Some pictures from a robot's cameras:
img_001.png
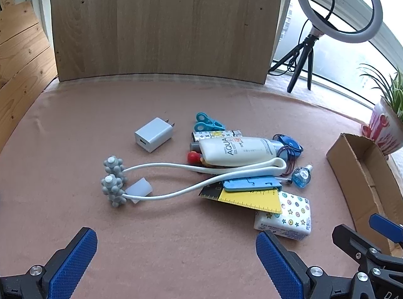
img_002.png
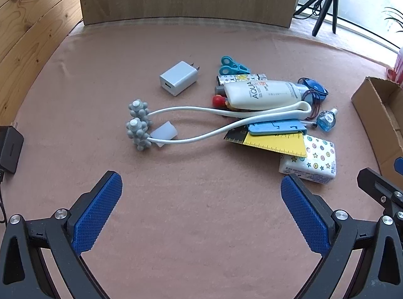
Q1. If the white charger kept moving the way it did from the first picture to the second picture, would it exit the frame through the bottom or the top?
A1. the top

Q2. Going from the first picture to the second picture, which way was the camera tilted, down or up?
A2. down

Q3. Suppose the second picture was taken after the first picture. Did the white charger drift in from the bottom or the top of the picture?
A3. the bottom

